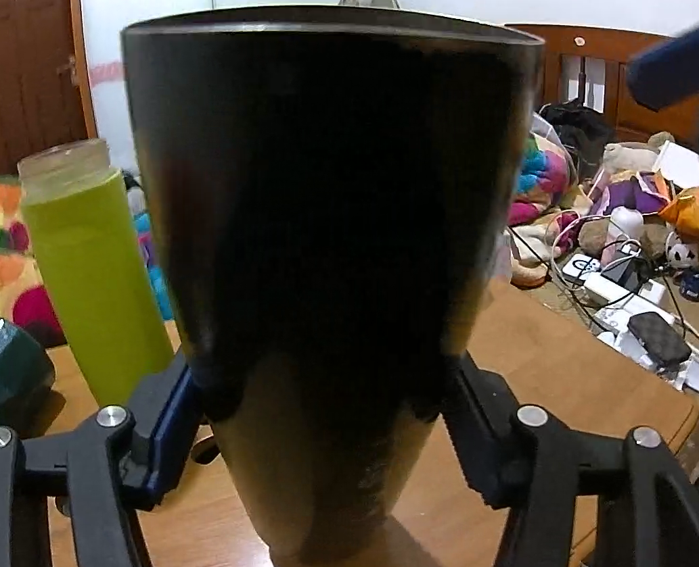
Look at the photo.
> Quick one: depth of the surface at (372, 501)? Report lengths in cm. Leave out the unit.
11.3
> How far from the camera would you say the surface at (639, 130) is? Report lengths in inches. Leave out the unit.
38.0
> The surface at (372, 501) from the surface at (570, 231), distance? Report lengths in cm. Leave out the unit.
82.6
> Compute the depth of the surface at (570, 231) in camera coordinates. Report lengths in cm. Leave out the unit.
78.2
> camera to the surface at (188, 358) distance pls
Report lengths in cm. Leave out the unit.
8.5
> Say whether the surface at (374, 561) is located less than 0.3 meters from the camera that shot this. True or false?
true
